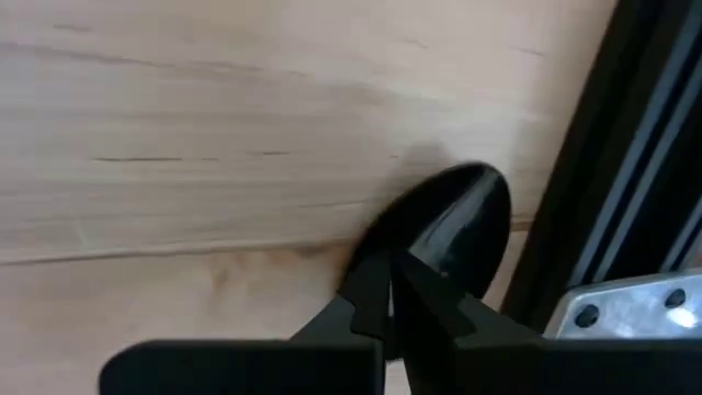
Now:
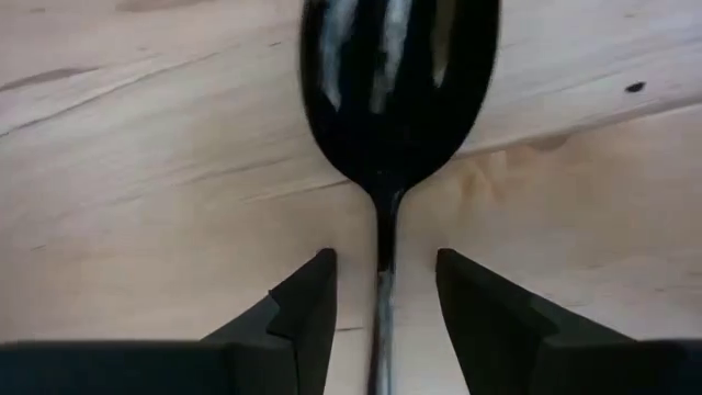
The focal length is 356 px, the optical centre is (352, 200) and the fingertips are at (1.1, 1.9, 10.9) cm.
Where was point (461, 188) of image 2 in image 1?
[213, 280]
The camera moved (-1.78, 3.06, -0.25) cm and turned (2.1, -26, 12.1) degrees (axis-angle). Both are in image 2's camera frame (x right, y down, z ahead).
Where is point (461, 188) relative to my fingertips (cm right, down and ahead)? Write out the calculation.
Match in image 1: (213, 280)
Lens distortion: small
Without the rotation = (213, 280) rotated by (-2.1, 26, -12.1) degrees = (399, 299)
Disparity in y = 299 − 188 = 111 px
Pixels from centre = 299 − 200 = 99 px
Depth = (focal length × move down − pixels from centre × move ahead) / disparity = (356 × 3.06 − 99 × (-0.25)) / 111 = (1089.36 − (-24.75)) / 111 = 1114.11 / 111 = 10.0 cm
Right of the camera = (x − centre x) × depth / focal length = (461 − 352) × 10.0 / 356 = 3.1 cm
Down from the camera = (y − centre y) × depth / focal length = (188 − 200) × 10.0 / 356 = -0.3 cm
Offset = (right, down, depth) − fingertips = (3.1, -0.3, 10.0) − (1.1, 1.9, 10.9) = (2.0, -2.2, -0.9) cm
Would the fingertips close on that exact spot? no
